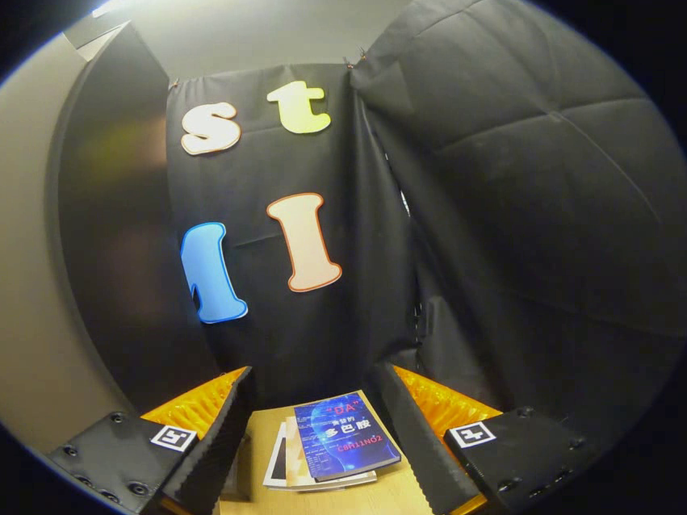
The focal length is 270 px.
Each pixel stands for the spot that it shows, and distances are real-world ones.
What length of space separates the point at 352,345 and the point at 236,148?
2.676ft

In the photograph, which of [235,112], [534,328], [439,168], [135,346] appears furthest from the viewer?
[235,112]

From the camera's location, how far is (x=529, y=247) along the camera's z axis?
37.8 centimetres

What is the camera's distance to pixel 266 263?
71.3 centimetres

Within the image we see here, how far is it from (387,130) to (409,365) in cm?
85.7

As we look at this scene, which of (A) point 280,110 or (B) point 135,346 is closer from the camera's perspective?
(B) point 135,346

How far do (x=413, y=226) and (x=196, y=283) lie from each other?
64.1 cm

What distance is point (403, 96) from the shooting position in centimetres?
55.7

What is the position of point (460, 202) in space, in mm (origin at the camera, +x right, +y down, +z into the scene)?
(264, -140, 526)

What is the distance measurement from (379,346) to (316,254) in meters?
0.411

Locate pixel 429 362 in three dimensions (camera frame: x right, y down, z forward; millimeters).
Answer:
(285, 376, 738)

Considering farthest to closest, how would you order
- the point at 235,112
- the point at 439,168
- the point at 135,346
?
the point at 235,112
the point at 439,168
the point at 135,346

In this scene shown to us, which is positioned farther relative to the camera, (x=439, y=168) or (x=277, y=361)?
(x=277, y=361)

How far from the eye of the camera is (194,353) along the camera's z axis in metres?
0.389

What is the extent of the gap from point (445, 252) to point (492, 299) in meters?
0.184

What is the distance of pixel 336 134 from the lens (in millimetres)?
778

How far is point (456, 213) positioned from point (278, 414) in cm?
78.7

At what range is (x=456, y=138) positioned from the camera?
1.495 feet

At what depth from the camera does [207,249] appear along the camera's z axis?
0.620 metres

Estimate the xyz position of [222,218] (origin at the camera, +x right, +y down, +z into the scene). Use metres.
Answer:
(-0.341, -0.129, 0.669)

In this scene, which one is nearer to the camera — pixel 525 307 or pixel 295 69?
pixel 525 307

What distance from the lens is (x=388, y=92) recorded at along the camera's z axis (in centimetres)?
60.3

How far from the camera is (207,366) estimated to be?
1.411ft
